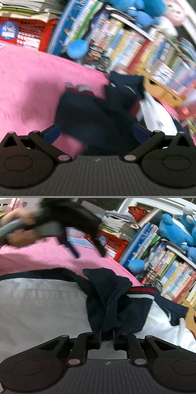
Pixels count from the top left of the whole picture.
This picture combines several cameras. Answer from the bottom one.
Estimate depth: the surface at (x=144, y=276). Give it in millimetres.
Depth: 519 millimetres.
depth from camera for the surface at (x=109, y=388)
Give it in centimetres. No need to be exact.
4 centimetres.
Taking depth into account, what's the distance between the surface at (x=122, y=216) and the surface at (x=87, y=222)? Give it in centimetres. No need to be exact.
Estimated: 47 centimetres.
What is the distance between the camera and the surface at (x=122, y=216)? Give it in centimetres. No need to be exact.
49 centimetres from the camera.
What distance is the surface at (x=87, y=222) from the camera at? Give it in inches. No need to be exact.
Depth: 6 inches.
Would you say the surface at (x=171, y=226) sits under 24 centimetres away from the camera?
no
